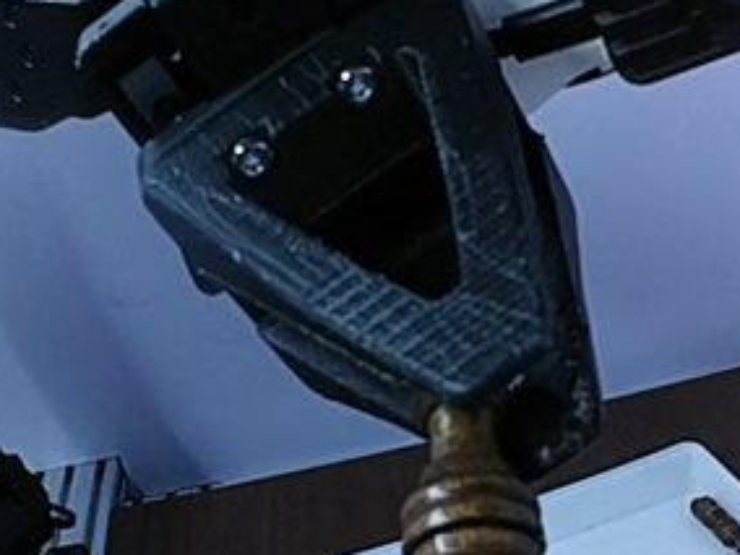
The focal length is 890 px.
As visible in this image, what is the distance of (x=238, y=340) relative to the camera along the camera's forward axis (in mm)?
719

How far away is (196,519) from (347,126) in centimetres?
56.1

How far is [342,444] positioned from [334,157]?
62.2cm

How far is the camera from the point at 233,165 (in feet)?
0.48

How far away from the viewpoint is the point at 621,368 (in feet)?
2.52

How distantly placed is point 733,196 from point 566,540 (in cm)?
35.3

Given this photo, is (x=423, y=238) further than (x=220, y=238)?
Yes

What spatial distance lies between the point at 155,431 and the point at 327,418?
5.88 inches

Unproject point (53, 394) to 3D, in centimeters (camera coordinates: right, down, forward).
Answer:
(-27.0, 9.6, 71.7)

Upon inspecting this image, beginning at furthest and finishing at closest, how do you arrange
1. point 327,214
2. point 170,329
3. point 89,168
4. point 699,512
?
point 170,329
point 89,168
point 699,512
point 327,214

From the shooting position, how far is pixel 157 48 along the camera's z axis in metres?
0.16

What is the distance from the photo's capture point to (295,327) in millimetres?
150

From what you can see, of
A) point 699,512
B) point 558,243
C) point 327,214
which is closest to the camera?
point 558,243

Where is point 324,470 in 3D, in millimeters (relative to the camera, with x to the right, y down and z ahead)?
(-37, 150, 685)

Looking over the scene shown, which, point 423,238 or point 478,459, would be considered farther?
point 423,238

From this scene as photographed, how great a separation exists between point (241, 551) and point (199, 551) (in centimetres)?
3.2

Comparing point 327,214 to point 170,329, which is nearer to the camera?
point 327,214

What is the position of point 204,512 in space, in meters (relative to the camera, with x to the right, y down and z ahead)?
(-0.130, 0.178, 0.659)

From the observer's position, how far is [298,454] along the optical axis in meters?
0.76

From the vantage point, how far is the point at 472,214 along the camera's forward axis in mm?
124

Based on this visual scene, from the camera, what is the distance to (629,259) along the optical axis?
0.73 meters

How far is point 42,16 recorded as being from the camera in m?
0.24

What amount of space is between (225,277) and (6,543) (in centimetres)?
40.7
